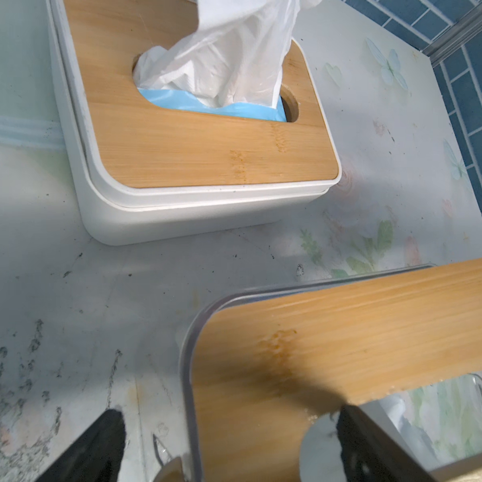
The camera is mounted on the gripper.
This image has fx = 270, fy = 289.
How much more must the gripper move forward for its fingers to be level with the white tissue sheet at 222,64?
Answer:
Still 9.4 cm.
